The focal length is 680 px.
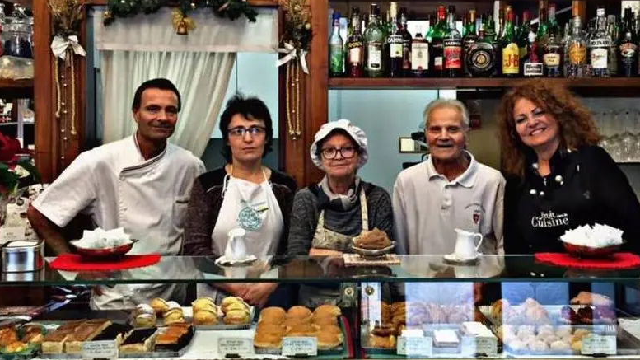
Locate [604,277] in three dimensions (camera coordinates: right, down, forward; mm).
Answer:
(678, 231, 1611)

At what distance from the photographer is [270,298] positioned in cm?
183

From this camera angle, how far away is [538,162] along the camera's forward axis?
242cm

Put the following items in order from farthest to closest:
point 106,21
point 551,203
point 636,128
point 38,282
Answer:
point 636,128 > point 106,21 > point 551,203 > point 38,282

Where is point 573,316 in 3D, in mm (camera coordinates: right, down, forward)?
(657, 354, 1753)

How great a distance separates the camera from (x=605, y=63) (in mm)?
3096

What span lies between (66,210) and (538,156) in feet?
6.05

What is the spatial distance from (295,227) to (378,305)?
0.67m

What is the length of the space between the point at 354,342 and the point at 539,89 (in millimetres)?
1206

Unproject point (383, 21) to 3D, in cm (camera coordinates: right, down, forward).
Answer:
(30, -75, 323)

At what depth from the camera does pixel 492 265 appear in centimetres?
172

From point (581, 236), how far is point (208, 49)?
1.94 m

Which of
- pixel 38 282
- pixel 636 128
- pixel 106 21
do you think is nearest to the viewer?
pixel 38 282

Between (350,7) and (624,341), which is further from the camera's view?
(350,7)

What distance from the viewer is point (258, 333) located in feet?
5.59

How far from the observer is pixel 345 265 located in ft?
5.69

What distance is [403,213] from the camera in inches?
106

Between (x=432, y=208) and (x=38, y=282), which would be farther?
(x=432, y=208)

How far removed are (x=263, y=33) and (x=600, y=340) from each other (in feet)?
6.68

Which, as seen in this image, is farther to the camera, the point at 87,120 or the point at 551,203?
the point at 87,120

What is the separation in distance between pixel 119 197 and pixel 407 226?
1178 mm

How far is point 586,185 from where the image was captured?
90.7 inches

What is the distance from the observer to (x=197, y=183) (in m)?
2.59
